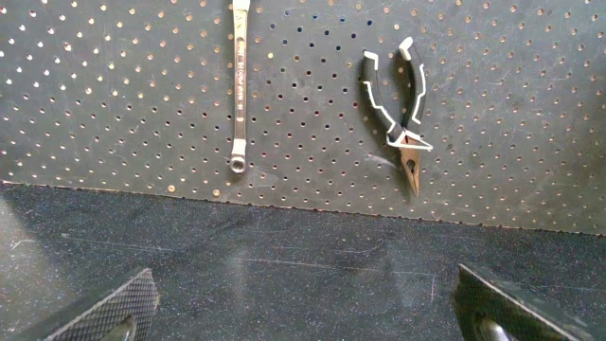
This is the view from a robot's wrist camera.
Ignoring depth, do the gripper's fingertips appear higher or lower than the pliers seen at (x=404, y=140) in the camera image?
lower
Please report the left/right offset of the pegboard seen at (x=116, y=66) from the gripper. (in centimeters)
19.0 centimeters to the left
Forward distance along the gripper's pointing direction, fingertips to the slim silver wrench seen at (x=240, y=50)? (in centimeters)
22.8 centimeters
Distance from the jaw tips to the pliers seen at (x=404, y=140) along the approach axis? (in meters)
0.229 meters
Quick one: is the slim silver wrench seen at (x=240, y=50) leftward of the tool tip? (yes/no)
yes
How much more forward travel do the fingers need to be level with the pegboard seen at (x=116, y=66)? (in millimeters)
229 millimeters
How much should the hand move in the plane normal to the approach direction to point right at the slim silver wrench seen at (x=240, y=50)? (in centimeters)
6.6 centimeters to the left, 4.8 centimeters up
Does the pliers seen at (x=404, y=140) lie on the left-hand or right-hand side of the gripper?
right
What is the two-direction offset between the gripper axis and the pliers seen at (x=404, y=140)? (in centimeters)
9.5 centimeters to the right, 3.7 centimeters down
